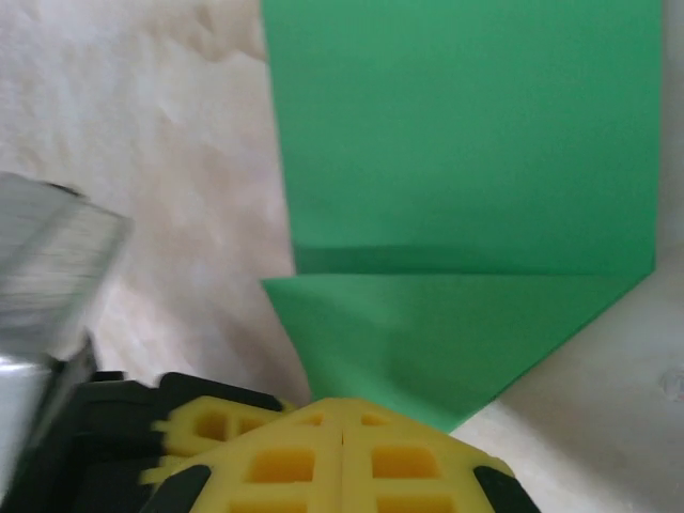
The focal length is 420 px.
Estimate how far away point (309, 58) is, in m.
0.12
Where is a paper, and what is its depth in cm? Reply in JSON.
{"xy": [466, 138], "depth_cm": 9.6}
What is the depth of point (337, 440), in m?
0.07
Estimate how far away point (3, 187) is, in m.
0.07
